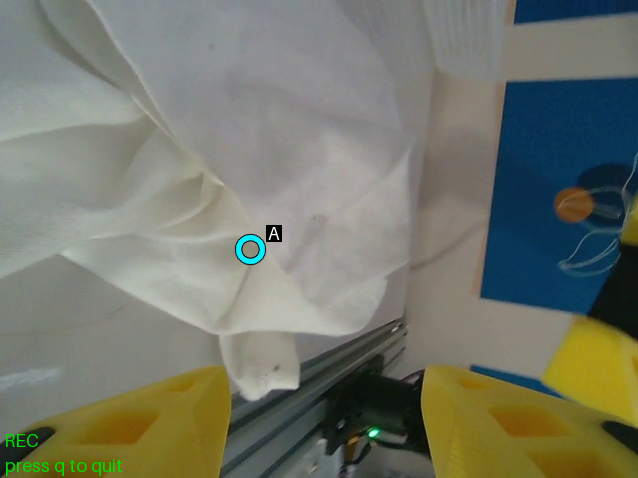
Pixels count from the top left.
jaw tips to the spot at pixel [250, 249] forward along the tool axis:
8.9 centimetres.
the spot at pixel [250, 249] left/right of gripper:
Left.
